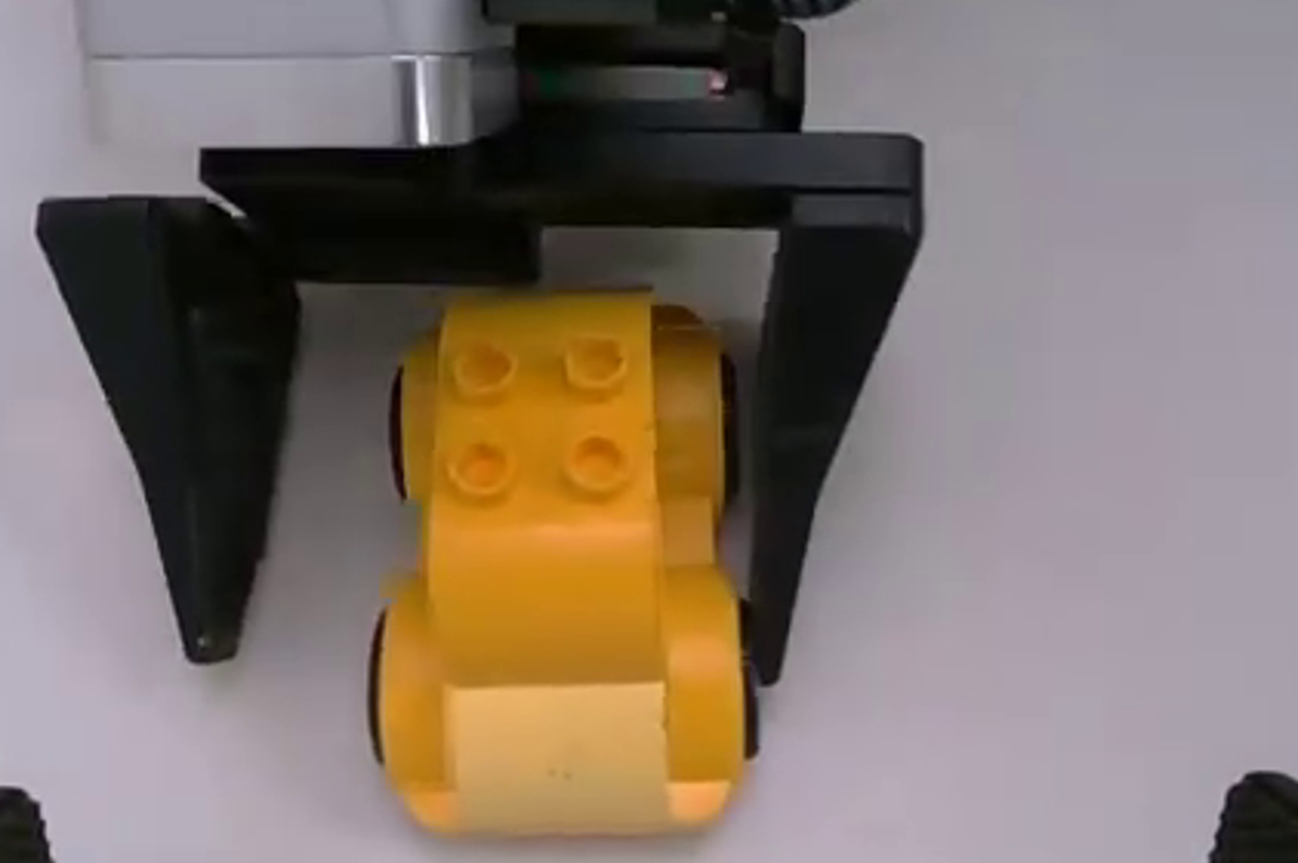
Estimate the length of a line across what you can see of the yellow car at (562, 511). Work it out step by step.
True size ≈ 8.4 cm
Edge pixels: (562, 294), (562, 836)
Size in pixels = 836 - 294 = 542 px
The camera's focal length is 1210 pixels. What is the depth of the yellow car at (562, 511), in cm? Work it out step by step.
Depth = focal length * true size / size in pixels = 1210 * 8.4 / 542 = 18.8 cm
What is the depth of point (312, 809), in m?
0.204
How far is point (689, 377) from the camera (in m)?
0.195
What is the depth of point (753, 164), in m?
0.176
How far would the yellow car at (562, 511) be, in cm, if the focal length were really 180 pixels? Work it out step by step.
Depth = focal length * true size / size in pixels = 180 * 8.4 / 542 = 2.8 cm
